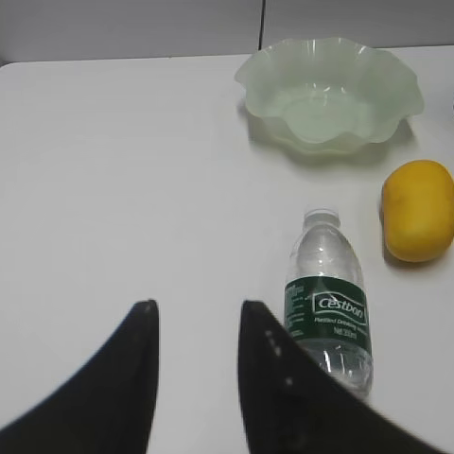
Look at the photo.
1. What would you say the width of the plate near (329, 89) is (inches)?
7.6 inches
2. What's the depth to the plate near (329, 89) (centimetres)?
61.3 centimetres
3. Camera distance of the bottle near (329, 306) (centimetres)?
33.8 centimetres
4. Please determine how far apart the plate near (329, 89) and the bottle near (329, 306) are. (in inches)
14.5 inches
